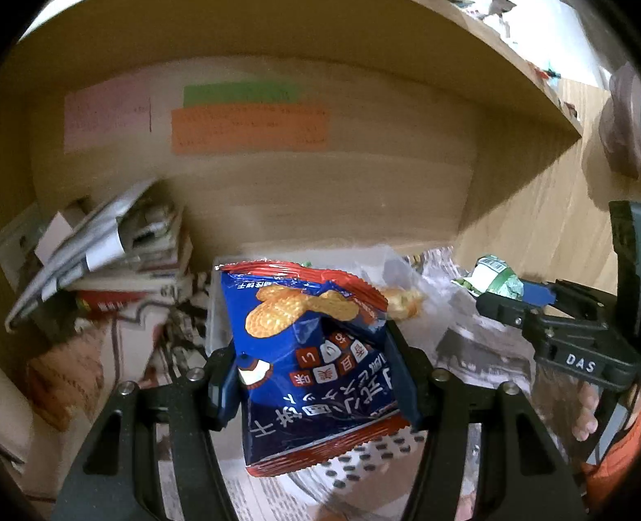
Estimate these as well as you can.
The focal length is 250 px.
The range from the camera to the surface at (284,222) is 36.2 cm.
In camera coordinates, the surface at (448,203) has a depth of 44.1 cm.
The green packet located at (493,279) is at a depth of 15.6 cm.
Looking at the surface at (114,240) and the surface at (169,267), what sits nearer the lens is the surface at (114,240).
